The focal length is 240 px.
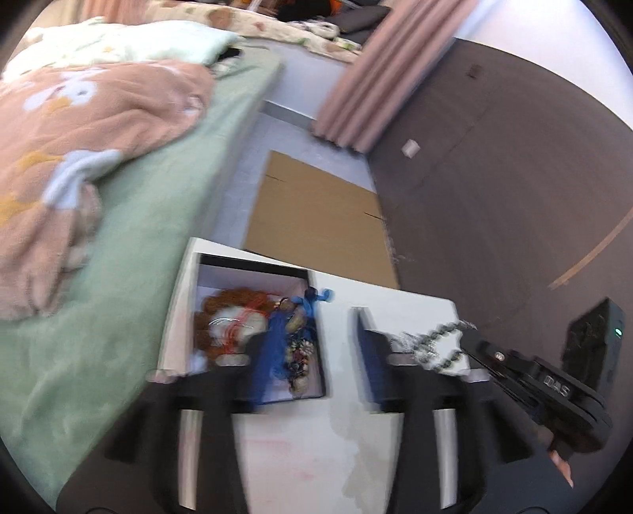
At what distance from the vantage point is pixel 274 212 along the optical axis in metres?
0.98

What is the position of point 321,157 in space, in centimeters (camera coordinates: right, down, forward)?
(3.2, -59.9, 143.1)

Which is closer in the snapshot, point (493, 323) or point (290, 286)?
point (290, 286)

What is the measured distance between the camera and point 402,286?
1038 mm

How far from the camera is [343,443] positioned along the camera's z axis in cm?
19.4

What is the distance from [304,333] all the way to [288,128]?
1.56m

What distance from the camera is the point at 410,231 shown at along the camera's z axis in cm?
109.0

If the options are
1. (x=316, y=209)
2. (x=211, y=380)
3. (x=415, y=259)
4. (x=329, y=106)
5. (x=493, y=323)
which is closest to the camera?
(x=211, y=380)

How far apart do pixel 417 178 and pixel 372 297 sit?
1006 millimetres

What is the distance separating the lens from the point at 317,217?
3.546 ft

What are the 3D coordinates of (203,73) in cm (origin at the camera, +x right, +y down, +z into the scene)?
(-24.6, -39.1, 37.7)

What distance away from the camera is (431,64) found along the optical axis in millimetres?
1079

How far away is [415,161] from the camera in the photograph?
115.9 centimetres

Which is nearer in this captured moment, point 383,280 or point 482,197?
point 482,197

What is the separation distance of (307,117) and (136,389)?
171.1cm

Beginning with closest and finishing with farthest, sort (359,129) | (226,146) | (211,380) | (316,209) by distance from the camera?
(211,380) → (226,146) → (316,209) → (359,129)

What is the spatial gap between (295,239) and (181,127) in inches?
25.78

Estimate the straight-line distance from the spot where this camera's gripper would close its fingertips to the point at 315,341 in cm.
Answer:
7.7

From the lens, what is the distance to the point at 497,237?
655 millimetres

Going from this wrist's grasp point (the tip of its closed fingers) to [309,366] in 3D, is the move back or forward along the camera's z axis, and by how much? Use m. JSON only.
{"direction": "forward", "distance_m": 0.062}

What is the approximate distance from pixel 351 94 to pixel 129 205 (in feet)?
4.64

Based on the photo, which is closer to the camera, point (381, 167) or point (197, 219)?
point (197, 219)

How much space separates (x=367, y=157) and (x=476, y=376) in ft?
5.93

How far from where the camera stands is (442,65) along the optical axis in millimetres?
1030

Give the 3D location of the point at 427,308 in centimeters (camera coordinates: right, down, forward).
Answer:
(18.3, 9.1, 36.9)

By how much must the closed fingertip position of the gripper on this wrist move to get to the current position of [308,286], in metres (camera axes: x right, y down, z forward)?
(-0.007, -0.005, 0.094)

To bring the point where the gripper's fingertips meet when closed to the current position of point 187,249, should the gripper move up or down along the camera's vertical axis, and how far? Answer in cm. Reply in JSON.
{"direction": "up", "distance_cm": 4.0}
